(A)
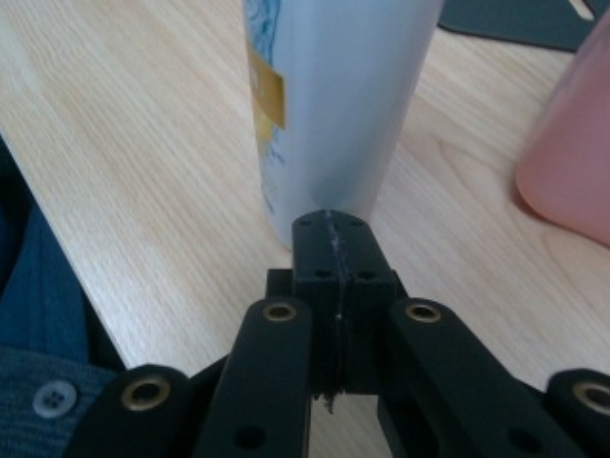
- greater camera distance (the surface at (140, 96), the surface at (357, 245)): the surface at (140, 96)
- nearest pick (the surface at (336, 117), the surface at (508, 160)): the surface at (336, 117)
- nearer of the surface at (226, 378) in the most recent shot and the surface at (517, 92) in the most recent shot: the surface at (226, 378) in the most recent shot
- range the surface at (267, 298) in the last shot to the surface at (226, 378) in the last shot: 2 cm
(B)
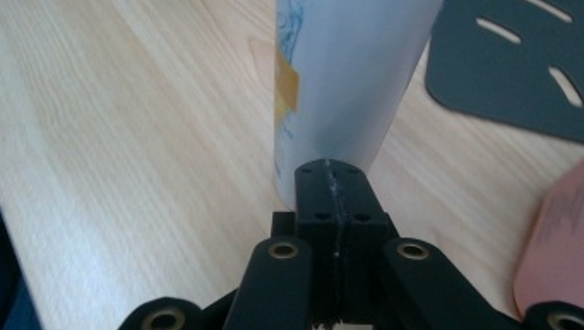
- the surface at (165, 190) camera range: 14 cm
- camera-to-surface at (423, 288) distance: 6 cm
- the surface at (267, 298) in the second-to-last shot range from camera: 8 cm
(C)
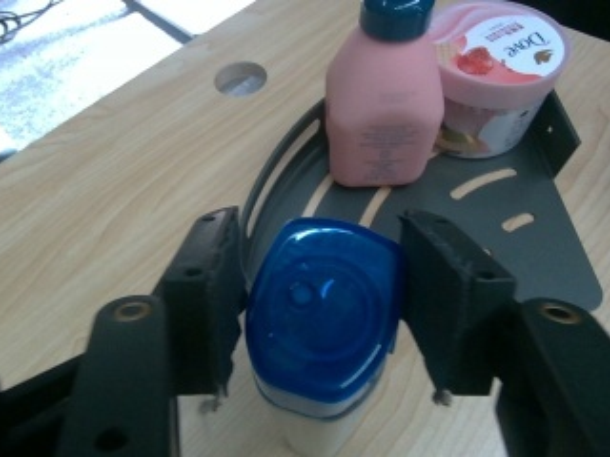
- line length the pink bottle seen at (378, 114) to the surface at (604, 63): 27 cm
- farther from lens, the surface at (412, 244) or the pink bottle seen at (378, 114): the pink bottle seen at (378, 114)
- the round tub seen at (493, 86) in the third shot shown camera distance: 27 cm
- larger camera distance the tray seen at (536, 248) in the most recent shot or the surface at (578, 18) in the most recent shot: the surface at (578, 18) in the most recent shot
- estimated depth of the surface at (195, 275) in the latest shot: 8 cm
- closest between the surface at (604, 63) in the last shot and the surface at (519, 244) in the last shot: the surface at (519, 244) in the last shot
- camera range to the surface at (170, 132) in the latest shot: 35 cm
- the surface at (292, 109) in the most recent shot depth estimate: 36 cm
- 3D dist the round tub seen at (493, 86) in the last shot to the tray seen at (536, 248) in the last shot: 11 cm
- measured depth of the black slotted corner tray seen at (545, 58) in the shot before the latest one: 19 cm
